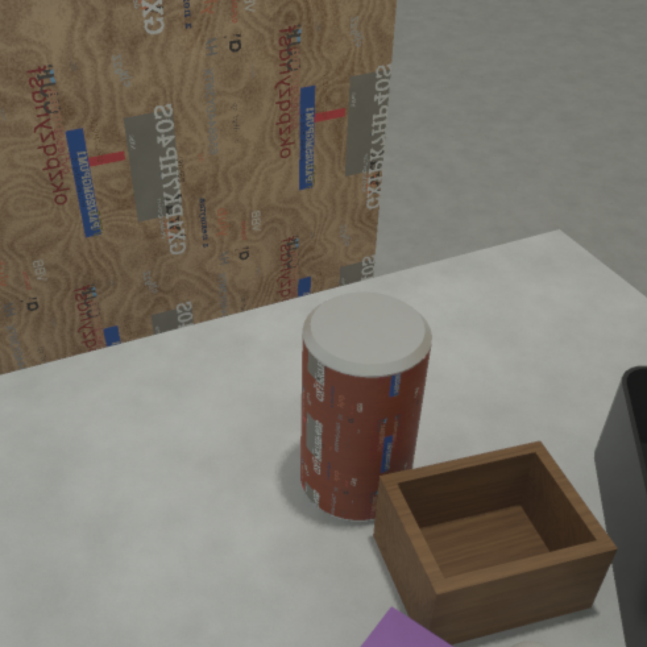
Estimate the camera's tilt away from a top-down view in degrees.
Approx. 51°

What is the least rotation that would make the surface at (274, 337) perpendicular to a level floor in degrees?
Approx. 90°

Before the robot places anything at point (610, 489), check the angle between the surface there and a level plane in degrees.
Approx. 90°

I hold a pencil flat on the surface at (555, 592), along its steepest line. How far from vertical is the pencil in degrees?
Approx. 0°

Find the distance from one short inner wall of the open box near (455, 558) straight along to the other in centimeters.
Approx. 8.0 centimetres

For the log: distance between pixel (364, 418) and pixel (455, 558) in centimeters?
Approx. 10.1 centimetres

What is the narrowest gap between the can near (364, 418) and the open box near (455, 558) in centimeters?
Approx. 0.7 centimetres

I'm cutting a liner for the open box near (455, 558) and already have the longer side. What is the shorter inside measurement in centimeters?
Approx. 5.9 centimetres

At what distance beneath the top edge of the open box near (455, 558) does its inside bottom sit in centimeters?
Approx. 4.5 centimetres

